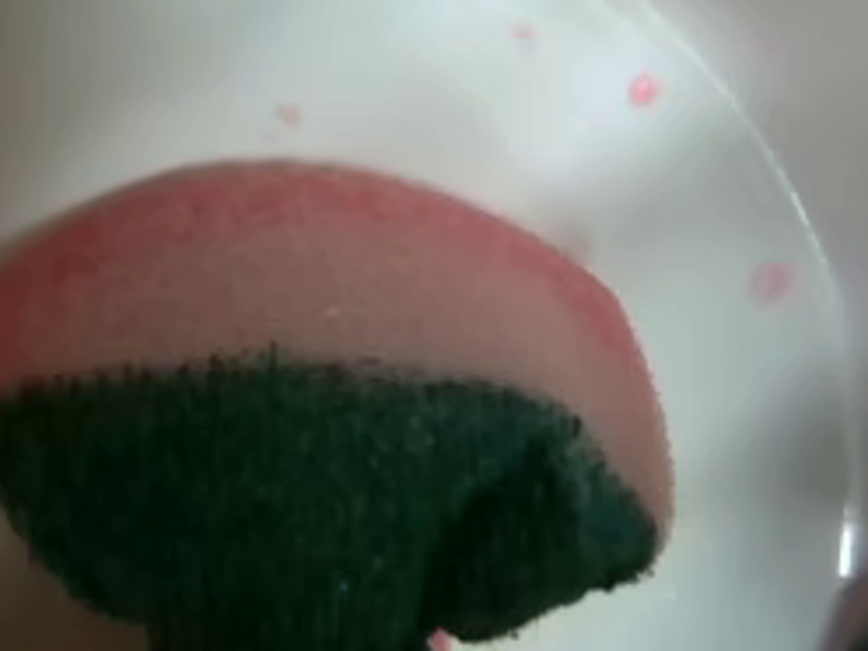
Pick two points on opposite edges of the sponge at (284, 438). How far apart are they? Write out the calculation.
Physical size ≈ 5.1 cm
Opposite edges: (60, 579), (570, 260)
Apparent size = √((570 − 60)² + (579 − 260)²) = 602 px
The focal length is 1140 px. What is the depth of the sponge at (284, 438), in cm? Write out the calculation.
Distance from the camera = focal length × physical size / apparent size = 1140 × 5.1 / 602 = 9.7 cm
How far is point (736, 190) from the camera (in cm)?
10.3
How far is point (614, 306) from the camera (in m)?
0.104
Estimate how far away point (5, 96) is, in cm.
8.5
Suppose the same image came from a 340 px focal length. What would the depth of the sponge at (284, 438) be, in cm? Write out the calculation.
Distance from the camera = focal length × physical size / apparent size = 340 × 5.1 / 602 = 2.9 cm
